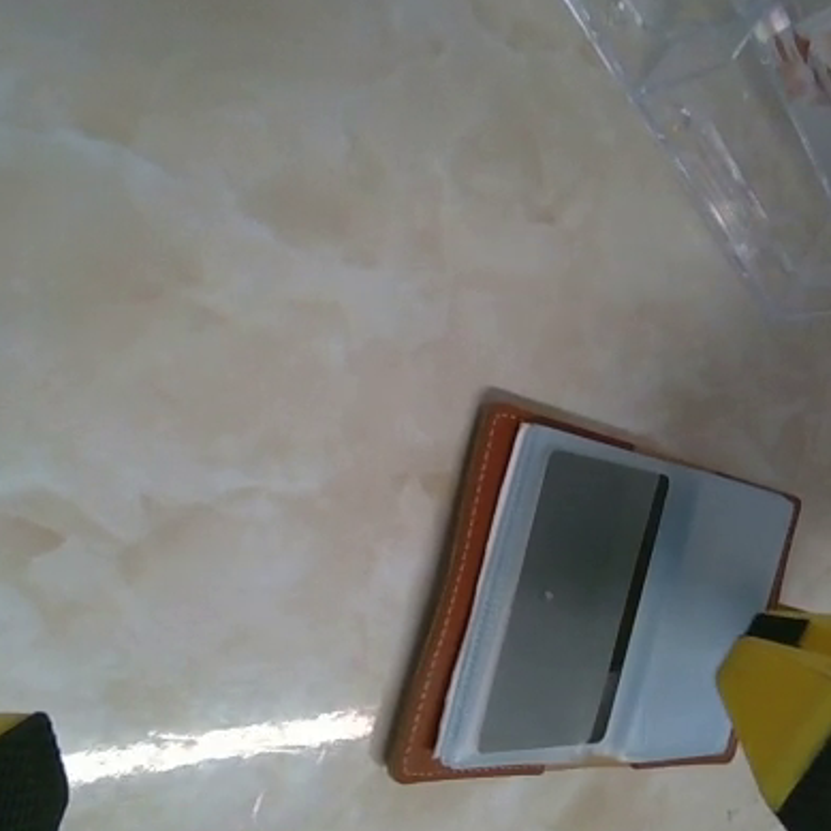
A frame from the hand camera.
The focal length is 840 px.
How distant is the card holder at pixel <594, 597> from the gripper fingertips (centimeters)? Answer in JSON. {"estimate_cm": 15.8}
